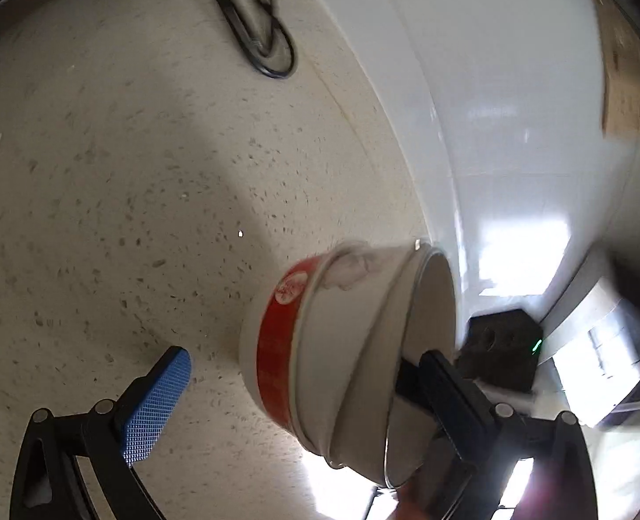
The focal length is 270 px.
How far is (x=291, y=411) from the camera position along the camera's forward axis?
3.19 inches

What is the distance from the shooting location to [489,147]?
247 mm

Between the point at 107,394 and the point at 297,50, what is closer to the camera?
the point at 107,394

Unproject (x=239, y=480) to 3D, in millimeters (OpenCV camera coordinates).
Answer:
(-48, 137, 123)

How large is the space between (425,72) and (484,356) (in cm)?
24.5

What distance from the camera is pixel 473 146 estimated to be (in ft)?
0.833

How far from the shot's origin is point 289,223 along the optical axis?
178 millimetres

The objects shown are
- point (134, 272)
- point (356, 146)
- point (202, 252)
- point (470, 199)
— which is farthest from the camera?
point (470, 199)

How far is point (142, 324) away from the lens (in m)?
0.092

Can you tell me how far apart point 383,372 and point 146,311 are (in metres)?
0.093

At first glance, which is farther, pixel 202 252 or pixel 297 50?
pixel 297 50

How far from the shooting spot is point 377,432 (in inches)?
2.54

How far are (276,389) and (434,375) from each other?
56 mm

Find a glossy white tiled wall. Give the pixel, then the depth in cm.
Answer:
(486, 99), 19.7 cm

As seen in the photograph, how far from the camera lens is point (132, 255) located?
0.296 feet

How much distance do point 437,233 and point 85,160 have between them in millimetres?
451

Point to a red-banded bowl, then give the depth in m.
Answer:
[281, 346], 0.088 m

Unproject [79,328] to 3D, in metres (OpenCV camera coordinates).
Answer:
(-0.087, 0.024, 0.068)

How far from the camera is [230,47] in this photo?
12.8 cm
